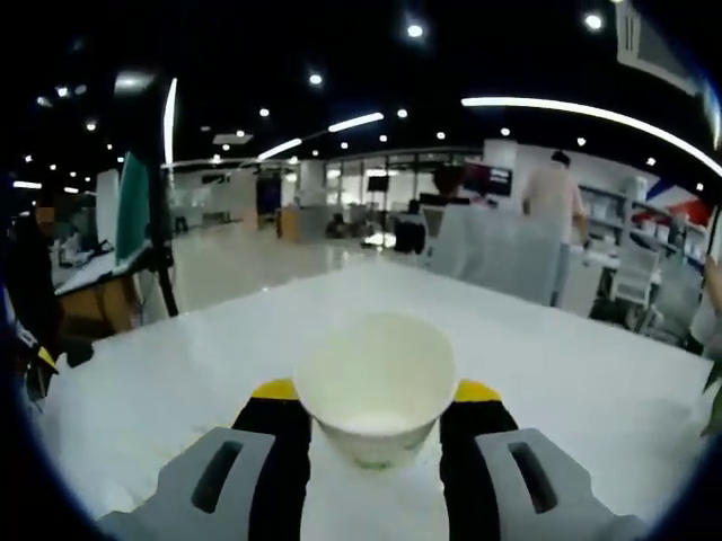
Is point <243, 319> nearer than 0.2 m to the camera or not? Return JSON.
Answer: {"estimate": false}
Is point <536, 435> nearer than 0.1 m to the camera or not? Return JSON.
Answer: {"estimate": true}
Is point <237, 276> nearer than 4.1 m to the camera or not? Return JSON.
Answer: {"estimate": true}
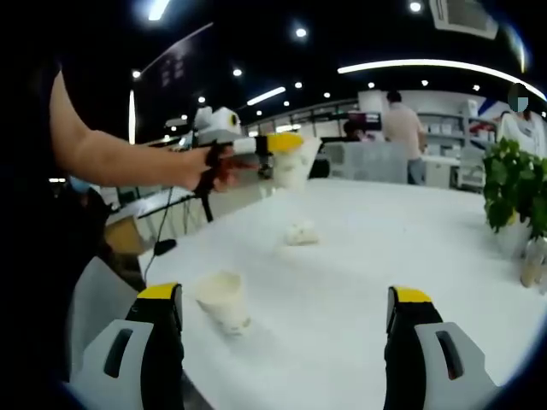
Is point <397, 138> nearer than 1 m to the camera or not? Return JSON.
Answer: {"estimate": false}
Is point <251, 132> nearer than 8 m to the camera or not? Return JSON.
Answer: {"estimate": true}
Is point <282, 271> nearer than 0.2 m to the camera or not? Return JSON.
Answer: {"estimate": false}
